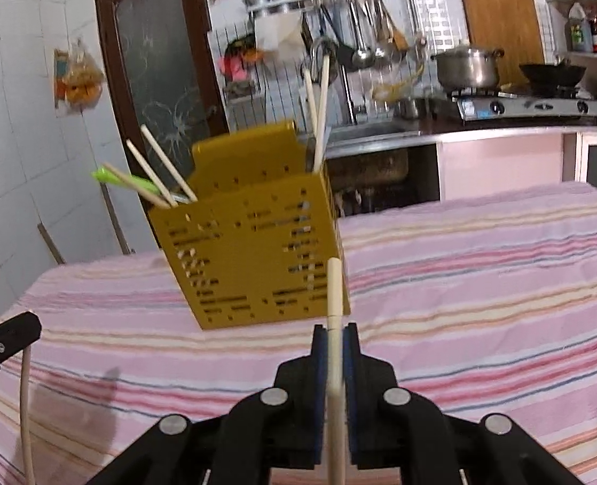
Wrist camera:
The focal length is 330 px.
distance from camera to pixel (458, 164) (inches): 37.4
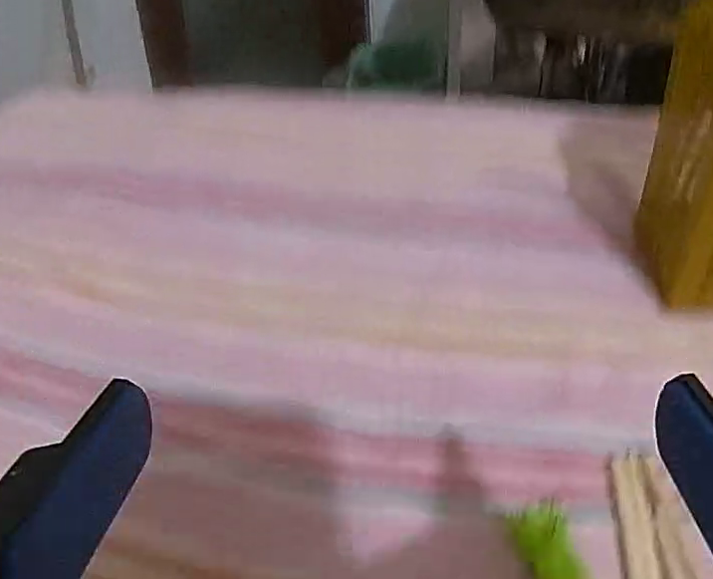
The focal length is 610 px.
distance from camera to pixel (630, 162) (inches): 14.0
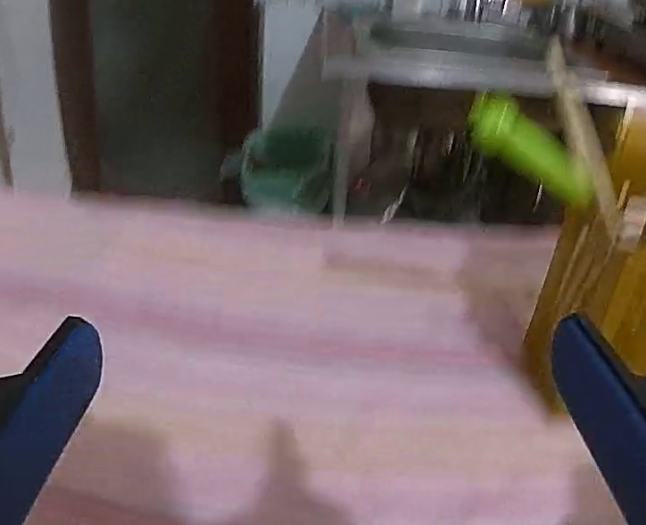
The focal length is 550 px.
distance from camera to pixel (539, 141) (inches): 9.5
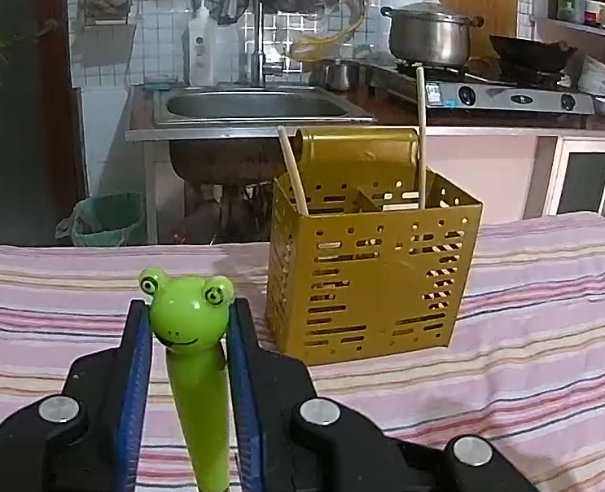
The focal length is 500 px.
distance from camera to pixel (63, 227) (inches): 55.3
